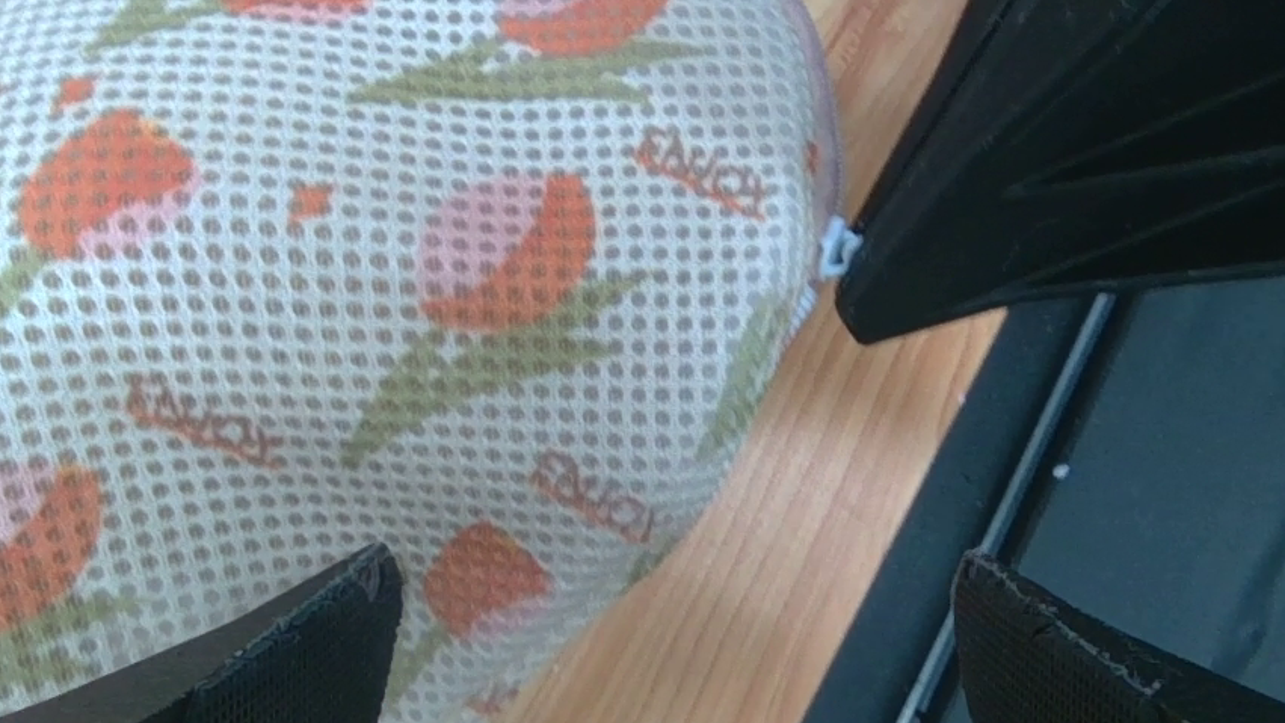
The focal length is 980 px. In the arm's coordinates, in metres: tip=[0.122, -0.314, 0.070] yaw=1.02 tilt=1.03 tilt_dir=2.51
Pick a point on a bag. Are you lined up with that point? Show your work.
Bag: pixel (272, 255)
Going straight down, the gripper lands at: (637, 588)
Offset right in the picture ≈ -0.057 m
Offset up in the picture ≈ 0.043 m
Picture right, in the arm's axes = (cos(yaw), sin(yaw)) = (cos(1.02), sin(1.02)) = (0.523, 0.852)
Picture up, in the arm's axes = (-sin(yaw), cos(yaw)) = (-0.852, 0.523)
Move = offset right * picture right + offset up * picture up = -0.057 * (0.523, 0.852) + 0.043 * (-0.852, 0.523) = (-0.066, -0.026) m
Target = tip + move = (0.122, -0.314) + (-0.066, -0.026) = (0.056, -0.340) m
Distance to move = sqrt((-0.066)^2 + (-0.026)^2) = 0.071 m
Lined up (within 0.02 m)? 0.071 >= 0.02, so no
